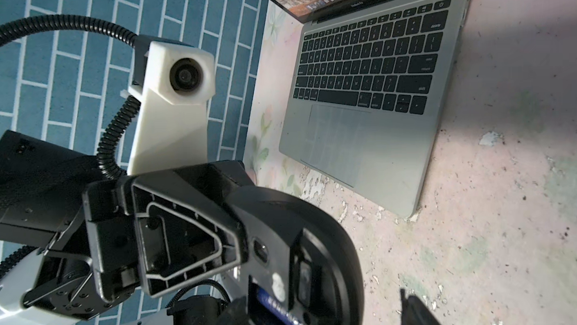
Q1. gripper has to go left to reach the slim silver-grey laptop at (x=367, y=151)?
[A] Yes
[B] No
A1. B

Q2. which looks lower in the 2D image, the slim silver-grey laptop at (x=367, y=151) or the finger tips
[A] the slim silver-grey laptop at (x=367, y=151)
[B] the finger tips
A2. B

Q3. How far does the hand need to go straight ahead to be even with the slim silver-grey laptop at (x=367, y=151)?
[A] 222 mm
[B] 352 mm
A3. A

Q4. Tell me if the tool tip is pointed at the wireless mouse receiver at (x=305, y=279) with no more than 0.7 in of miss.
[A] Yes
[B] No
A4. A

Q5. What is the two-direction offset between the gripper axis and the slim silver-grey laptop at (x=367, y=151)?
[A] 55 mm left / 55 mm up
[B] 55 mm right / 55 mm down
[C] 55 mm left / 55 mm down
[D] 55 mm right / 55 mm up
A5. B

